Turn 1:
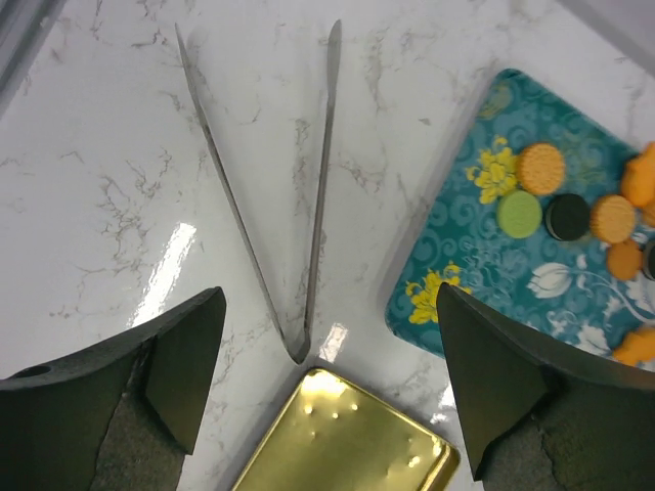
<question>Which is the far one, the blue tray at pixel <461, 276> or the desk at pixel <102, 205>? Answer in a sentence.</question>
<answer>It's the blue tray.</answer>
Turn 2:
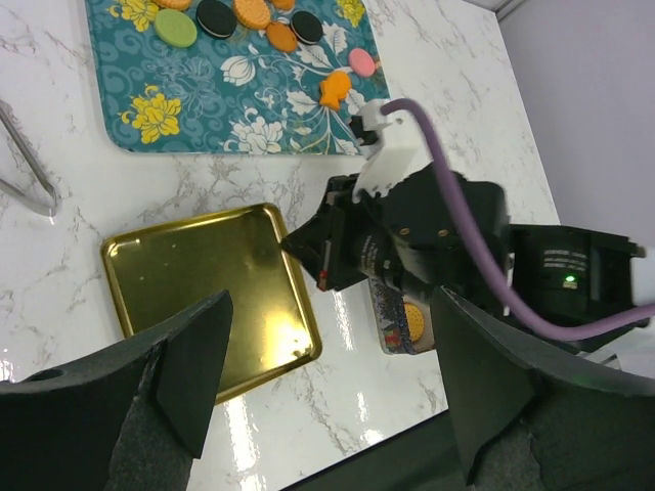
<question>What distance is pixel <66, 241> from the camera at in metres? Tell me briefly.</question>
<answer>Around 0.347 m.</answer>
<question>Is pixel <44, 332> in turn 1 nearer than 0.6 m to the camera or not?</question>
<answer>yes</answer>
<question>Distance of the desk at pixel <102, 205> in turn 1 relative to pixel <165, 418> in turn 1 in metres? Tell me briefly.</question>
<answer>Around 0.260 m.</answer>
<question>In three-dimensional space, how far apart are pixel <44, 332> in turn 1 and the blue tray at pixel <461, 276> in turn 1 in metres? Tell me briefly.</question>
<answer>roughly 0.348 m</answer>
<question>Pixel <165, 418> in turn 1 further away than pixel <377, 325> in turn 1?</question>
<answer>no</answer>
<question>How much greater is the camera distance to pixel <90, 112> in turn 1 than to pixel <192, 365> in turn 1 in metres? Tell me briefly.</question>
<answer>0.185 m more distance.</answer>
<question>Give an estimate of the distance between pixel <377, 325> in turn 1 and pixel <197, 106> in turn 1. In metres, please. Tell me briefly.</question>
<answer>Best guess: 0.239 m.</answer>
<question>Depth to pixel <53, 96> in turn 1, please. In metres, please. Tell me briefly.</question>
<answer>0.294 m or so.</answer>
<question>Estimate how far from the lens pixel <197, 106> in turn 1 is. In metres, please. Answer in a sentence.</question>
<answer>Its depth is about 0.316 m.</answer>
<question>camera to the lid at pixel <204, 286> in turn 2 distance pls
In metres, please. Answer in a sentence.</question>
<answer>The camera is 0.398 m from the lid at pixel <204, 286> in turn 2.</answer>
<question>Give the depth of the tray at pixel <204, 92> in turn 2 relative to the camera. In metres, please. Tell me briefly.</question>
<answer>0.445 m or so.</answer>
